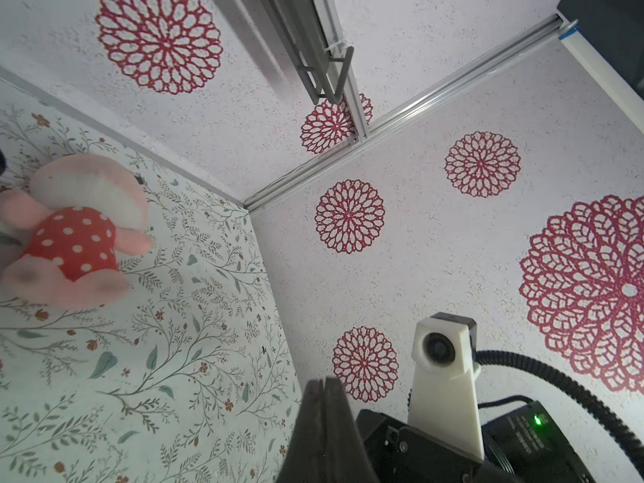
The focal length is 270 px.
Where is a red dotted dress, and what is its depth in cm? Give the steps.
Location: (74, 238)
Edges: (64, 274), (94, 209)
Size in the image = sqrt((94 - 64)**2 + (274 - 209)**2) = 72 px
Physical size ~ 7.4 cm
Depth = focal length * physical size / size in the image = 270 * 7.4 / 72 = 27.8 cm
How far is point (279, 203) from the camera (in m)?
0.87
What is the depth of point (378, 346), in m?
0.70
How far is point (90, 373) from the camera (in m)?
0.30
